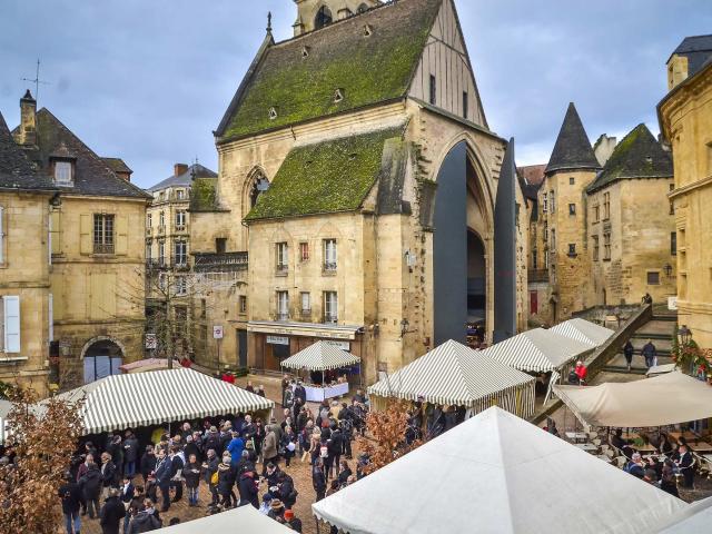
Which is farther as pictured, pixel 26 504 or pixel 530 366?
pixel 530 366

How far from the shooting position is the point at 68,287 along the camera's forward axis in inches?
834

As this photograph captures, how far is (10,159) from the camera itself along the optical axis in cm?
1725

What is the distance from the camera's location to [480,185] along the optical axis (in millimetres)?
28297

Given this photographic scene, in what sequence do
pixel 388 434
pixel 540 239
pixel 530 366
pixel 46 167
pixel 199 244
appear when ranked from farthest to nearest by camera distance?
pixel 540 239, pixel 199 244, pixel 46 167, pixel 530 366, pixel 388 434

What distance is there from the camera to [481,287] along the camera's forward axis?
30.4m

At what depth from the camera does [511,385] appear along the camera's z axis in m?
13.9

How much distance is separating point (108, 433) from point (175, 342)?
1267cm

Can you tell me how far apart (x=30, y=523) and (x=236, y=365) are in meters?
21.0

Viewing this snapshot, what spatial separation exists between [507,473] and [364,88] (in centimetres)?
2177

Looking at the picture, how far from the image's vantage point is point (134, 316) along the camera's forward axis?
22234 millimetres

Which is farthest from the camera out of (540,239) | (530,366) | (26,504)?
(540,239)

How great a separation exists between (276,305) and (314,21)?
1996 centimetres

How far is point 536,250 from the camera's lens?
4666 centimetres

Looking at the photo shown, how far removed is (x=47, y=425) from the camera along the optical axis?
730 cm

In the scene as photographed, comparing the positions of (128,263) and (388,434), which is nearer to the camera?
(388,434)

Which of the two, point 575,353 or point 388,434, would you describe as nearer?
point 388,434

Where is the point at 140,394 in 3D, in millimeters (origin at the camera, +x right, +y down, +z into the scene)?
(-4503, 2664, 12766)

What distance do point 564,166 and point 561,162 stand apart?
0.41 meters

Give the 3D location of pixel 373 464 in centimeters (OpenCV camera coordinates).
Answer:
(24, 280, 866)

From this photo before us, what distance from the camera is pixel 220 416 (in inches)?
560

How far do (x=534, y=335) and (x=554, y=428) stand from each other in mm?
4799

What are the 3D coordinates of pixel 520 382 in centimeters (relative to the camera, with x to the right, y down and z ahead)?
(383, 269, 1423)
